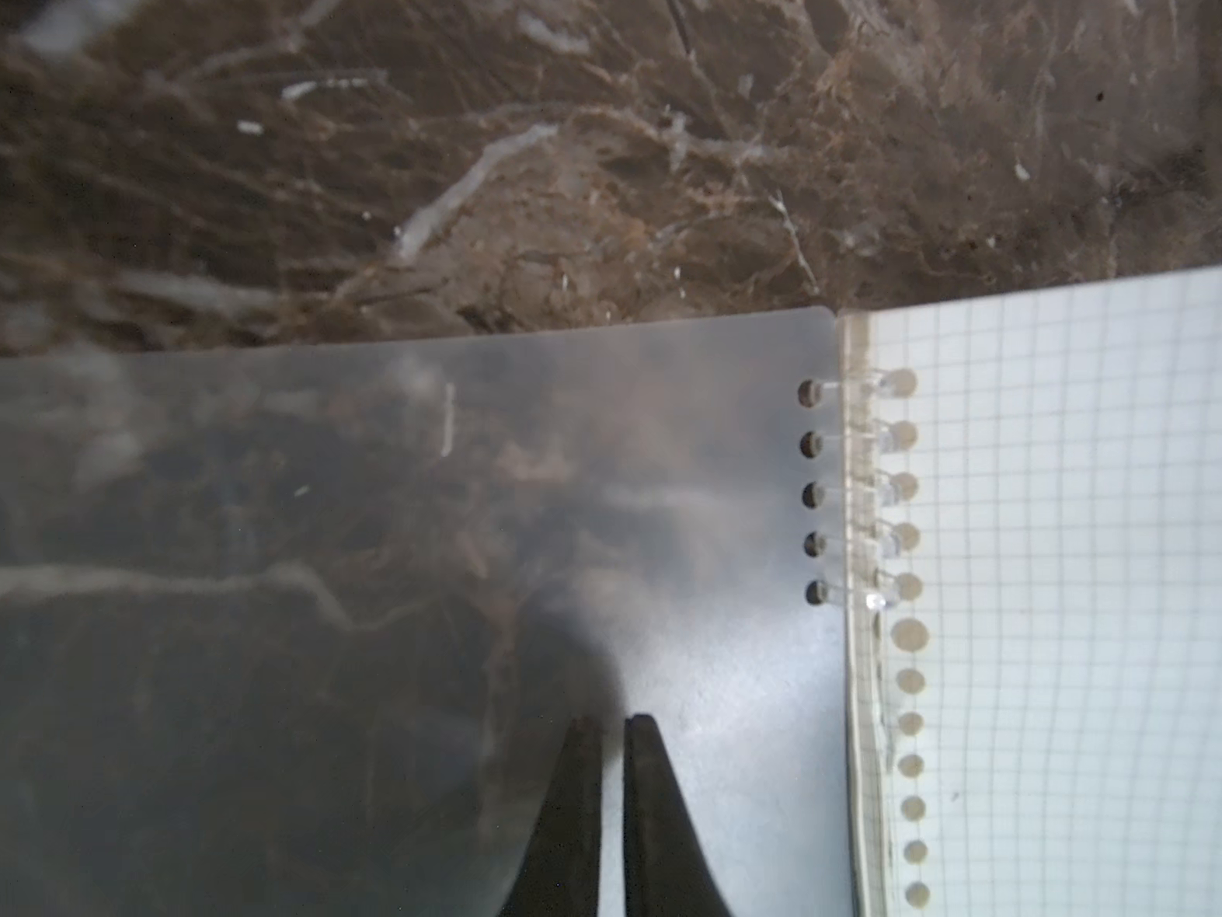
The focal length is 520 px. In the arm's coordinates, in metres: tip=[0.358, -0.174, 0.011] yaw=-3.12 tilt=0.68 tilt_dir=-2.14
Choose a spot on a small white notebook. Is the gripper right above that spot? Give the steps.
Small white notebook: pixel (1108, 681)
Spot straight below the gripper: (596, 729)
Offset right in the image ≈ 0.093 m
Offset up in the image ≈ 0.007 m
Image right, in the arm's axes = (cos(yaw), sin(yaw)) = (cos(-3.12), sin(-3.12)) = (-1.000, -0.022)
Image up, in the arm's axes = (-sin(yaw), cos(yaw)) = (0.022, -1.000)
Move = offset right × image right + offset up × image up = 0.093 × (-1.000, -0.022) + 0.007 × (0.022, -1.000) = (-0.093, -0.009) m
New position = tip + move = (0.358, -0.174) + (-0.093, -0.009) = (0.265, -0.183) m
Length of the move = √((-0.093)² + (-0.009)²) = 0.093 m
Lined up (within 0.02 m)? 0.093 ≥ 0.02, so no
